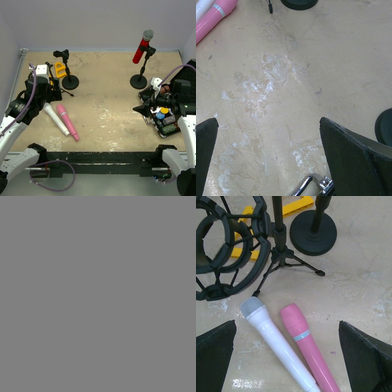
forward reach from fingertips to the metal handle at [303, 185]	23 mm
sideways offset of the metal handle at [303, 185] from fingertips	63 mm right
